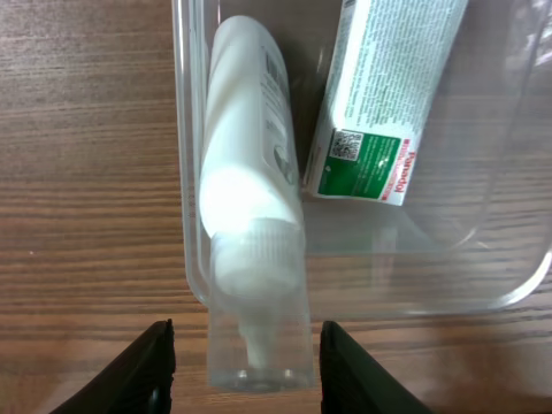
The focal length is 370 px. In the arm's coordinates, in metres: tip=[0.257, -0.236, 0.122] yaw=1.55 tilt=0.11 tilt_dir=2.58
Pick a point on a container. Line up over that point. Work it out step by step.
Container: at (449, 253)
Where the gripper would land: (245, 333)
Gap right in the picture: about 0.140 m
Gap up in the picture: about -0.048 m (measured parallel to the ground, though from here the point appears above the landing spot)
Picture right, in the arm's axes = (cos(yaw), sin(yaw)) = (cos(1.55), sin(1.55)) = (0.021, 1.000)
Picture up, in the arm's axes = (-sin(yaw), cos(yaw)) = (-1.000, 0.021)
Move = gap right * picture right + gap up * picture up = 0.140 * (0.021, 1.000) + (-0.048) * (-1.000, 0.021) = (0.051, 0.139) m
New position = tip + move = (0.257, -0.236) + (0.051, 0.139) = (0.308, -0.097) m
Distance to move = sqrt(0.051^2 + 0.139^2) = 0.148 m
Already lined up (within 0.02 m)? 0.148 >= 0.02, so no
